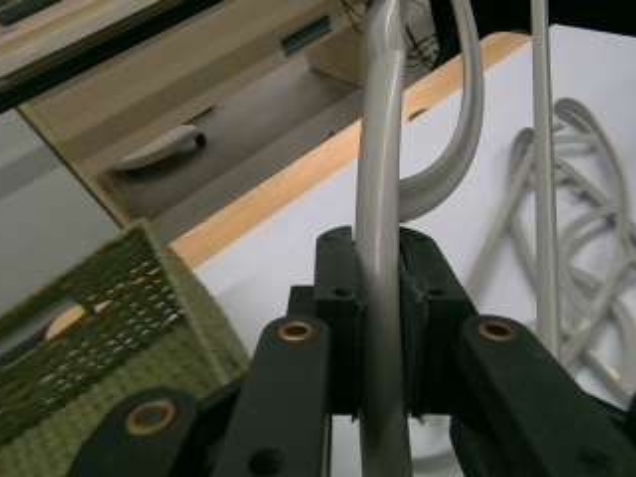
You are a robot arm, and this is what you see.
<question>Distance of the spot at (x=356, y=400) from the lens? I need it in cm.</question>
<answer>8.2 centimetres.</answer>
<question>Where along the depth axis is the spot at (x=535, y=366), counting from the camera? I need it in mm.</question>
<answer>62 millimetres.</answer>
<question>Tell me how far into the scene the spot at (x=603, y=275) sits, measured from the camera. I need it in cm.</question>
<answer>33.6 centimetres.</answer>
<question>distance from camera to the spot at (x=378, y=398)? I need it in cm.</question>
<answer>8.4 centimetres.</answer>
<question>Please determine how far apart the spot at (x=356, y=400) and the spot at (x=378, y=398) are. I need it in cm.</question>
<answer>0.5 centimetres.</answer>
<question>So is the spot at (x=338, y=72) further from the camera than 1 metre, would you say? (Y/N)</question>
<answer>Y.</answer>
